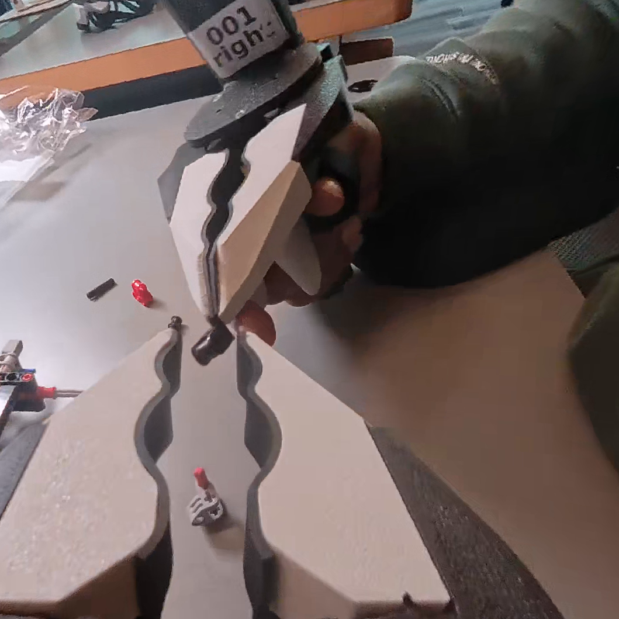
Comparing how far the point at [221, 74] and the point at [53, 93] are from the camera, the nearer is the point at [221, 74].
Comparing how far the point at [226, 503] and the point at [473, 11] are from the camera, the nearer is the point at [226, 503].
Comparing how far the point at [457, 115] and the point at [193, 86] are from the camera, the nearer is the point at [457, 115].
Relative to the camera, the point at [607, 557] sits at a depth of 187 mm.
